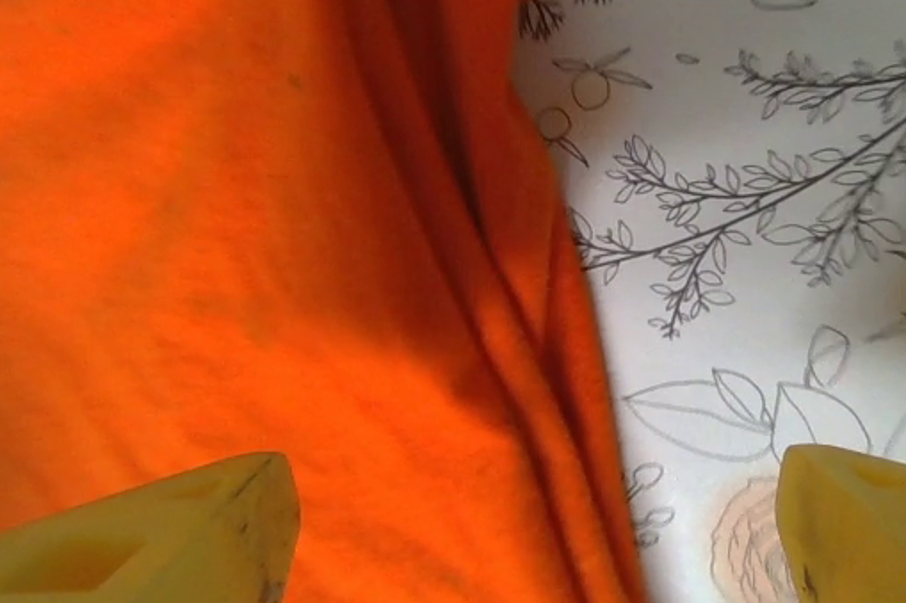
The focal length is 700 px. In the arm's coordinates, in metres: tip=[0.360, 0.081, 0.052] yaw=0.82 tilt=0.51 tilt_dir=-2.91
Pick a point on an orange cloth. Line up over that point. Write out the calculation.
Orange cloth: pixel (260, 212)
Where the gripper would land: (616, 386)
Error right in the picture ~ -0.059 m
Error up in the picture ~ 0.032 m
Picture right, in the arm's axes = (cos(yaw), sin(yaw)) = (cos(0.82), sin(0.82)) = (0.682, 0.731)
Picture up, in the arm's axes = (-sin(yaw), cos(yaw)) = (-0.731, 0.682)
Move = error right * picture right + error up * picture up = -0.059 * (0.682, 0.731) + 0.032 * (-0.731, 0.682) = (-0.064, -0.021) m
Goal = tip + move = (0.360, 0.081) + (-0.064, -0.021) = (0.296, 0.060) m
Distance to move = sqrt((-0.064)**2 + (-0.021)**2) = 0.067 m
Lined up to begin with (within 0.02 m)? 0.067 >= 0.02, so no
